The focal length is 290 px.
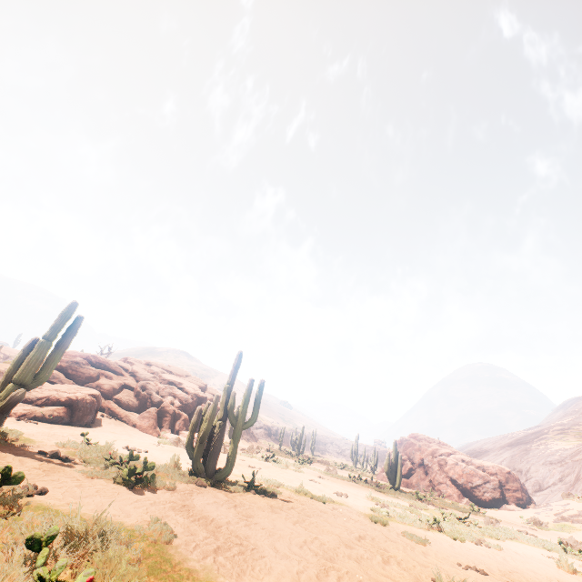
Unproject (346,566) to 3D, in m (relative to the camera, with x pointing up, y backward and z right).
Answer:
(-4.24, -4.47, 0.84)

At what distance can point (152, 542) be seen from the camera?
3719mm

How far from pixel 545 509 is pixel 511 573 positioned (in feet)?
71.4

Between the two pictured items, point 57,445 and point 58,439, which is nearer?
point 57,445

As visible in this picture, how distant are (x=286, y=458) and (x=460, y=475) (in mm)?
14503

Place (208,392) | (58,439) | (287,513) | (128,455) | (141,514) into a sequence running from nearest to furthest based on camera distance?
(141,514) < (287,513) < (128,455) < (58,439) < (208,392)

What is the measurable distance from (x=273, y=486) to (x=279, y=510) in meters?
3.52

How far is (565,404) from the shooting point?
241 feet

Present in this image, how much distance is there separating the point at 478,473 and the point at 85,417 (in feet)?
91.6

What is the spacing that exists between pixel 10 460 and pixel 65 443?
7.82ft

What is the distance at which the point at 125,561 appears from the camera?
3.05 m

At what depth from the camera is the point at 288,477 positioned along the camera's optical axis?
1289 centimetres

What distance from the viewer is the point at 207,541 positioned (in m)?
4.18

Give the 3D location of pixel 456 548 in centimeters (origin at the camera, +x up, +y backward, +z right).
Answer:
(-664, -750, 425)

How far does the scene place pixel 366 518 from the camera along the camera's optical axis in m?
8.54

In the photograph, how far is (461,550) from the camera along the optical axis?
730cm

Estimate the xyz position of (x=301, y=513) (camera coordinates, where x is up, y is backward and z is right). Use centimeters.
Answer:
(-557, -729, 26)

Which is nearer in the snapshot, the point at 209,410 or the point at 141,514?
the point at 141,514

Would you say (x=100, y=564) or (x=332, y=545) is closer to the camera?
(x=100, y=564)

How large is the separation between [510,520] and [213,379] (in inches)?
2728

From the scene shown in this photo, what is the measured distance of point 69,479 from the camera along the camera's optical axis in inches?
215

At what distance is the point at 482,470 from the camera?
23.8 m

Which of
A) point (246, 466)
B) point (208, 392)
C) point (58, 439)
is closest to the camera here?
point (58, 439)
